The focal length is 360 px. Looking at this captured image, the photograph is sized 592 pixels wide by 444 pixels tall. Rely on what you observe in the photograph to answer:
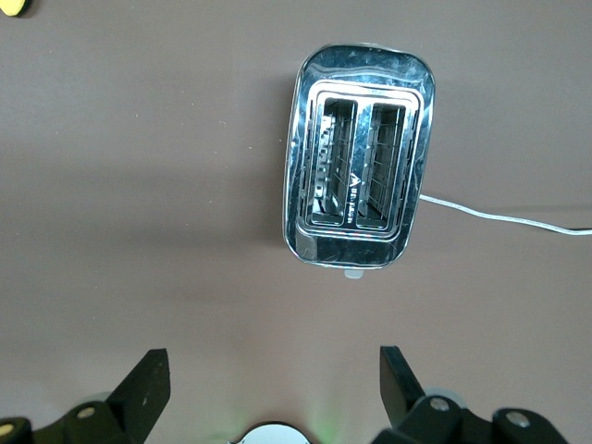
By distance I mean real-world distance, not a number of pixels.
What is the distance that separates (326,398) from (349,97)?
56.4 cm

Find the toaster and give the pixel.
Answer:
[359,194]

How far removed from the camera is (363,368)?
0.67 metres

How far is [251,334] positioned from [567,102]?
646 mm

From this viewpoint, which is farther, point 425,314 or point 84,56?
point 425,314

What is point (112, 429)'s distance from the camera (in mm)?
94

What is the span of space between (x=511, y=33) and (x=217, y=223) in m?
0.54

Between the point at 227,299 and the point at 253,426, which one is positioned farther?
the point at 253,426

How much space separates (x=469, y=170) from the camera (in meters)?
0.58

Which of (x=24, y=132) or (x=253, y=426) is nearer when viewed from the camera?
(x=24, y=132)

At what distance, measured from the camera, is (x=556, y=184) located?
1.916ft

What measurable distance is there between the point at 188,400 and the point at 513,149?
73.5cm

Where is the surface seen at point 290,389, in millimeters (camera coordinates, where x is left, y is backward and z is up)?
(14, -683, -319)

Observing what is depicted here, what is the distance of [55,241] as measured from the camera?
0.60m

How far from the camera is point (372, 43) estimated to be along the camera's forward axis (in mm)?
529

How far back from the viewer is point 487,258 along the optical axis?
24.27 inches

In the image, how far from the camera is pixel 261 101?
0.55m

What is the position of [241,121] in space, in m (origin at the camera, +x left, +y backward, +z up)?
(0.087, -0.556, 0.158)
